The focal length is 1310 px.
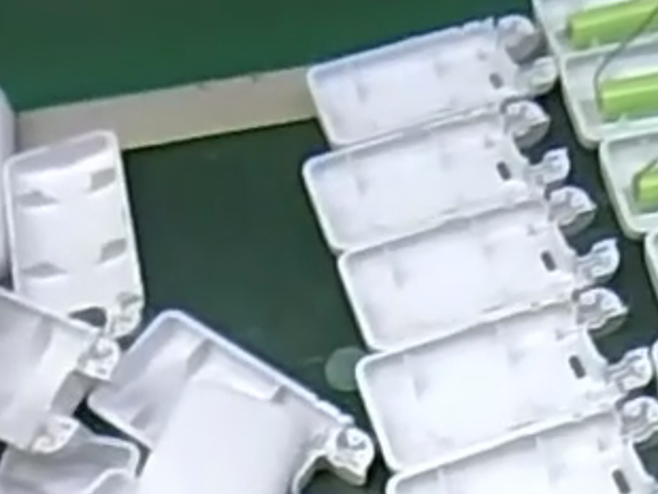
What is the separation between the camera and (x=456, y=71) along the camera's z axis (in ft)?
1.758

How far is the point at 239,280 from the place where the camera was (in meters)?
0.489

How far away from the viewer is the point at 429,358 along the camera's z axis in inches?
17.77

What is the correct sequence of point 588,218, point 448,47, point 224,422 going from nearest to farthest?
point 224,422
point 588,218
point 448,47

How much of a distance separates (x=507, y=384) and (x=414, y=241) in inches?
2.57

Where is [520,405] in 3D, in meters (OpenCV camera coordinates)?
(0.066, 0.055, 0.449)

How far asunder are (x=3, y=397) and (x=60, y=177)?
0.099 metres

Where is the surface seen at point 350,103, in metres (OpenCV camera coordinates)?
(0.009, -0.058, 0.526)

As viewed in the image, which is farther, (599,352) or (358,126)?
(358,126)

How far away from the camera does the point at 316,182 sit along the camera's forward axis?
19.64 inches

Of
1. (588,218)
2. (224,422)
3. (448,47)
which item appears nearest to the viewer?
(224,422)

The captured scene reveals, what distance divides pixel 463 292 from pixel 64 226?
15.3 centimetres

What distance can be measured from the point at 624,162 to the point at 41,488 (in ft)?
0.785

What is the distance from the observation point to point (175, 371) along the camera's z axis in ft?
1.511

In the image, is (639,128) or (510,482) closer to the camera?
(510,482)

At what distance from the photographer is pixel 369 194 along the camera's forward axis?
50.3 centimetres

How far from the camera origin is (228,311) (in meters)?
0.480

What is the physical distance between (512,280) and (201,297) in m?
0.114

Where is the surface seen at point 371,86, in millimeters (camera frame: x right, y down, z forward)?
(17, -65, 529)

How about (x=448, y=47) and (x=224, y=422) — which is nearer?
(x=224, y=422)

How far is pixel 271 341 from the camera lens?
47.2cm

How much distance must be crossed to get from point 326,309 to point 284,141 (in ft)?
0.259

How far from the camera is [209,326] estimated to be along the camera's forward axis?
1.536 feet
